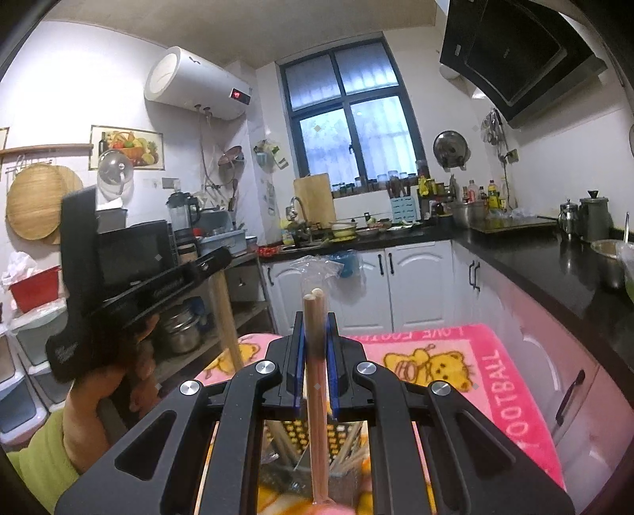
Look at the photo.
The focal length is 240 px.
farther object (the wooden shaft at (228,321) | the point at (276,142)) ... The point at (276,142)
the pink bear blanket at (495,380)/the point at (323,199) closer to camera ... The pink bear blanket at (495,380)
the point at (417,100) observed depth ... 62.4 inches
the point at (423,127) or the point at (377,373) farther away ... The point at (423,127)
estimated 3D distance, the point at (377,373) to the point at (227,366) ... 27.0 inches
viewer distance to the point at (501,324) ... 22.9 inches
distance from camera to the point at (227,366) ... 25.1 inches
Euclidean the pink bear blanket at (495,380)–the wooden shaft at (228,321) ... 19.9 inches
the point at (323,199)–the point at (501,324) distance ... 65.8 inches
